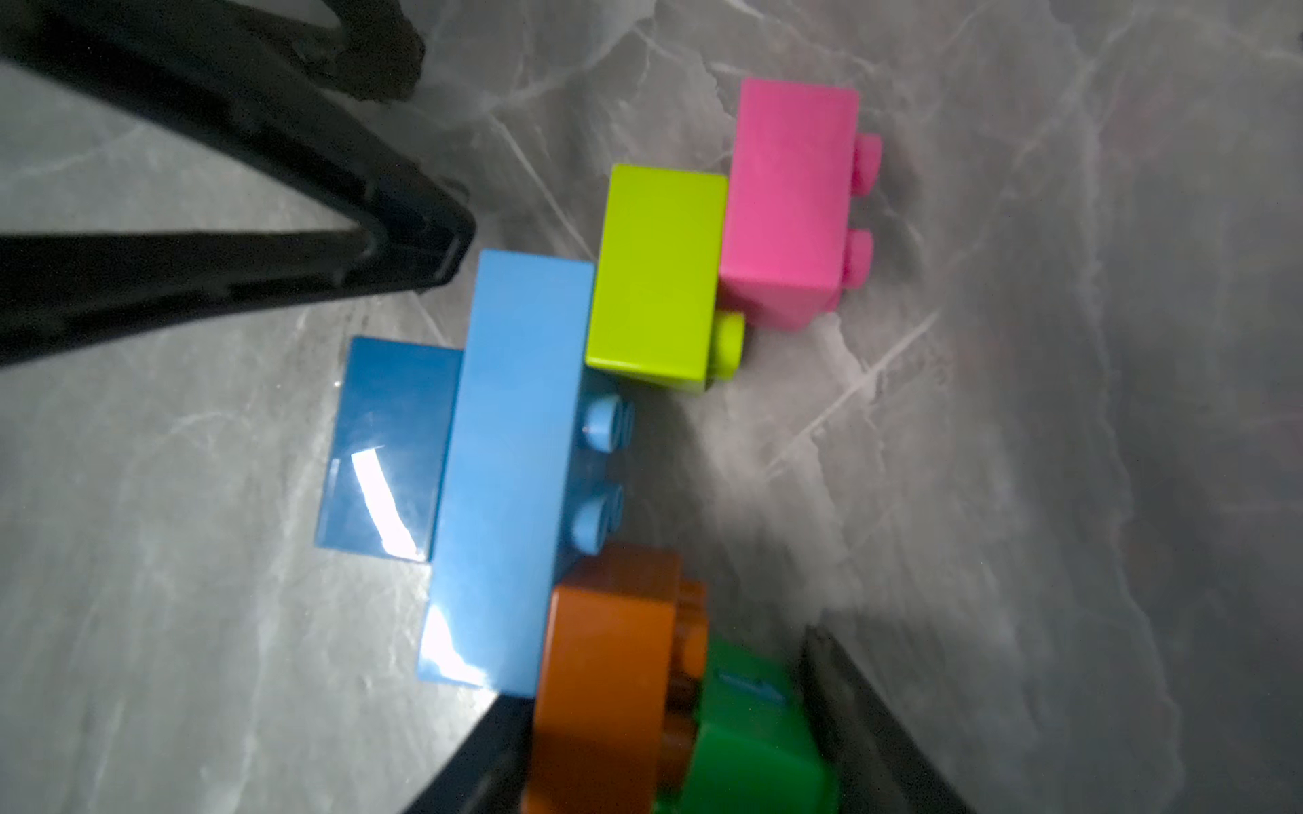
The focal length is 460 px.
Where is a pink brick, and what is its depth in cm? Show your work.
Pixel: (803, 159)
Opposite edges: (728, 199), (848, 212)
Apparent size = sqrt((848 - 728)^2 + (212 - 199)^2) = 121 px
True size ≈ 1.9 cm
Distance = focal length * true size / apparent size = 460 * 1.9 / 121 = 7.2 cm
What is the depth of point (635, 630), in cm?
6.7
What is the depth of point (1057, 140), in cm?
10.2
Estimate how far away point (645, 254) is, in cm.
7.5
